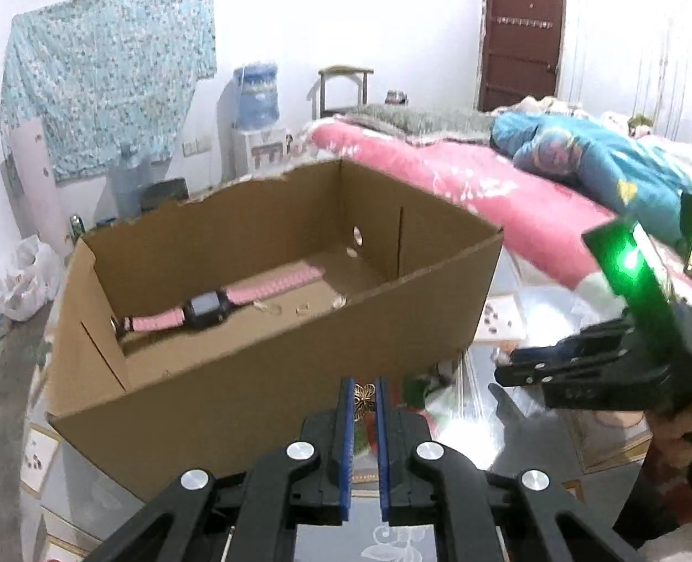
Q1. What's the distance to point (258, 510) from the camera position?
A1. Roughly 5.6 centimeters

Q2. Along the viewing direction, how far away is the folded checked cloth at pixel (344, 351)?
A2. Can't see any folded checked cloth

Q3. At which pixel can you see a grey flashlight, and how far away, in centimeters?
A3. No grey flashlight in this image

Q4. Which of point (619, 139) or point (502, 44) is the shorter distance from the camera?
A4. Point (619, 139)

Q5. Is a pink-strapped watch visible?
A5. Yes

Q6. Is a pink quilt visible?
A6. Yes

